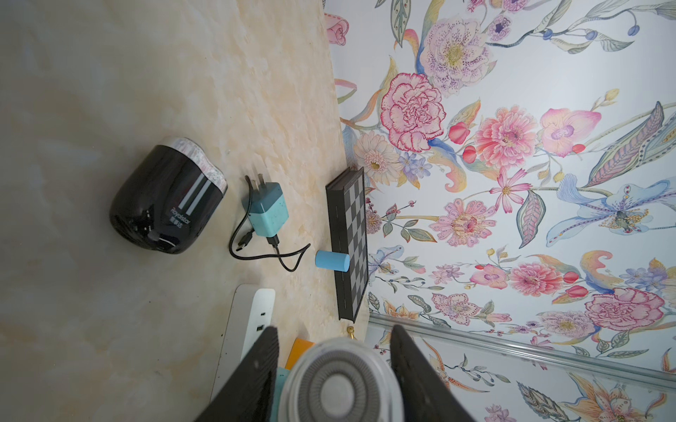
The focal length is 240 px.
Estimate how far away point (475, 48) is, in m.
0.41
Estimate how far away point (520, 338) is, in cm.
80.0
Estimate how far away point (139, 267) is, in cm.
16.2
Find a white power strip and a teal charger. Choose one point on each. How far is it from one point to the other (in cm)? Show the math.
White power strip: pixel (250, 317), depth ≈ 23.6 cm
Teal charger: pixel (268, 216), depth ≈ 25.0 cm
Difference in the image plane ≈ 9.5 cm
Depth difference = 25.0 − 23.6 = 1.4 cm
Straight-line distance = √(difference in the image plane² + depth difference²) = √(9.5² + 1.4²) = 9.6 cm
